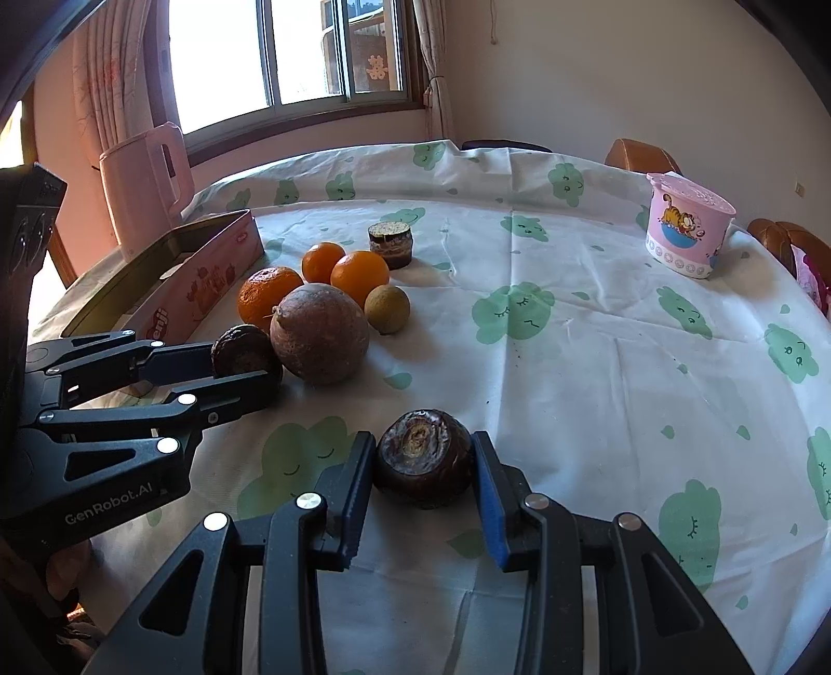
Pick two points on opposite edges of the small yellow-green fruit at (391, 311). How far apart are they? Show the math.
True size ≈ 2.6 cm
Edge pixels: (369, 292), (404, 323)
Size in the image = sqrt((404 - 369)^2 + (323 - 292)^2) = 47 px
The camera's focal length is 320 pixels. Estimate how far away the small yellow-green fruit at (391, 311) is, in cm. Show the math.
Depth = focal length * true size / size in the image = 320 * 2.6 / 47 = 17.7 cm
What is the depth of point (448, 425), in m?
0.11
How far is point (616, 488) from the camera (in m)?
0.11
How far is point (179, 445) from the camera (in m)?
0.07
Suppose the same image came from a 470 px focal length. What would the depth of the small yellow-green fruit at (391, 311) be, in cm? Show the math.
Depth = focal length * true size / size in the image = 470 * 2.6 / 47 = 26.0 cm
